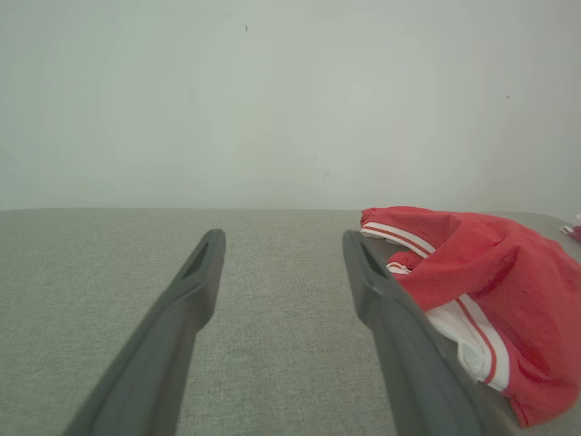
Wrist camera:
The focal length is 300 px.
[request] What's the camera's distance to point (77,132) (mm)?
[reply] 484
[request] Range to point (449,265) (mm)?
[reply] 237
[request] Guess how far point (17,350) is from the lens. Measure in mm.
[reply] 183
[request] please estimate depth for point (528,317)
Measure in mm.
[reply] 210
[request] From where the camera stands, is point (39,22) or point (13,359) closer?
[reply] point (13,359)
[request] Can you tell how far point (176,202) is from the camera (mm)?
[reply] 582
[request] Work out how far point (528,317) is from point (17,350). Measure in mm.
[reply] 365
